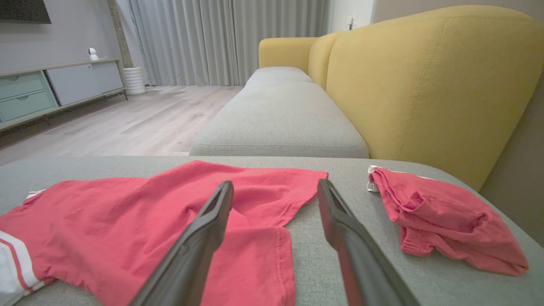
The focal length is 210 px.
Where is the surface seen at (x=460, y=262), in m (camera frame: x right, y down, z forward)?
(0.211, 0.104, 0.225)

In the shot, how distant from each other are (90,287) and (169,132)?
1637mm

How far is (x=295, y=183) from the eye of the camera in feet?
1.083

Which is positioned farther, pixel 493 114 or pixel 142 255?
pixel 493 114

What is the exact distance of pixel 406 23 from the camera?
550mm

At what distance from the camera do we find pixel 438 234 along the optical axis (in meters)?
0.218

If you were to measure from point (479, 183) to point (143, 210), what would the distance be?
815 millimetres

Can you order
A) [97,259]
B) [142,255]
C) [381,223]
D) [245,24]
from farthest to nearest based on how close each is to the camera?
1. [245,24]
2. [381,223]
3. [142,255]
4. [97,259]

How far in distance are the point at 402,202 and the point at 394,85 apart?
17.56 inches

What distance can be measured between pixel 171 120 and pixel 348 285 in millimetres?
2134

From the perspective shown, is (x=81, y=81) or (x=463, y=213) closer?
(x=463, y=213)

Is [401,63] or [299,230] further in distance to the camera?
[401,63]

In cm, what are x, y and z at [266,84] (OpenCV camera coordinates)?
(-3.7, -53.0, 129.9)

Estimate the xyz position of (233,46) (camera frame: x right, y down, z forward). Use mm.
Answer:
(-610, -1975, 3308)

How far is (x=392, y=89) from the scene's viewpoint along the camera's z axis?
56.3 cm

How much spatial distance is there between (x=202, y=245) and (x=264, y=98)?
0.951 m

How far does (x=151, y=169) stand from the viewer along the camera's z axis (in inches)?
15.55

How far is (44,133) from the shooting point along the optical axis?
1.690m

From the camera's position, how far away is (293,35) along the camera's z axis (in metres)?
3.201

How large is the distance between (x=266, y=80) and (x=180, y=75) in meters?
2.776

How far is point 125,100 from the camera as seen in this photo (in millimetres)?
2713

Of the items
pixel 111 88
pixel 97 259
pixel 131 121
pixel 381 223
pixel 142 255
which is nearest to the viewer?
pixel 97 259

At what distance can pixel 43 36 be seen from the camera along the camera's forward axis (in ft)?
6.135
